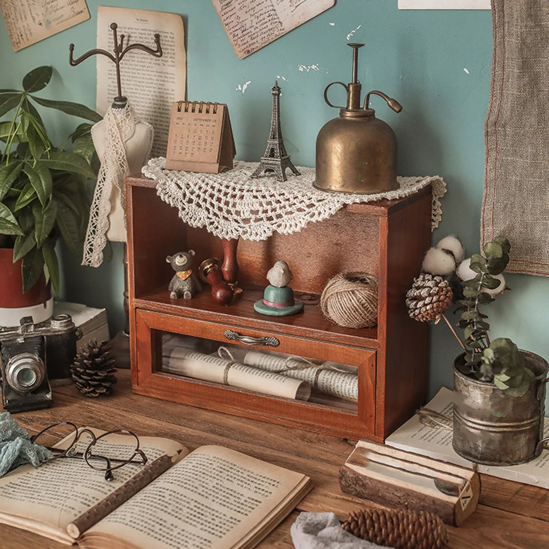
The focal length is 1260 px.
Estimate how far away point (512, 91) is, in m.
1.432
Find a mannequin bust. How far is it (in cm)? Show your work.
Location: (134, 165)
Opposite edges: (115, 241), (124, 97)
Size in the image = sqrt((124 - 115)^2 + (241 - 97)^2) = 144 px
True size: about 18.7 cm
Distance = focal length * true size / size in the image = 1260 * 18.7 / 144 = 163.6 cm
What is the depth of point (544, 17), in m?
1.400
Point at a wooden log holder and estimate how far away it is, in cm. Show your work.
Location: (410, 482)
Opposite edges: (343, 465), (478, 499)
Size in the image = sqrt((478 - 343)^2 + (499 - 465)^2) = 139 px
True size: about 14.6 cm
Distance = focal length * true size / size in the image = 1260 * 14.6 / 139 = 132.3 cm
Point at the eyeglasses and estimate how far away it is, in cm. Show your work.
Location: (96, 450)
Opposite edges: (30, 438), (146, 458)
Size in the image = sqrt((146 - 30)^2 + (458 - 438)^2) = 118 px
True size: about 13.3 cm
Distance = focal length * true size / size in the image = 1260 * 13.3 / 118 = 142.0 cm
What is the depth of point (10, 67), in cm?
179.4
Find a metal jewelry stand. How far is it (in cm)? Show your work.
Location: (120, 102)
Opposite edges: (112, 22), (123, 365)
Size in the image = sqrt((123 - 112)^2 + (365 - 22)^2) = 343 px
True size: about 46.1 cm
Distance = focal length * true size / size in the image = 1260 * 46.1 / 343 = 169.3 cm
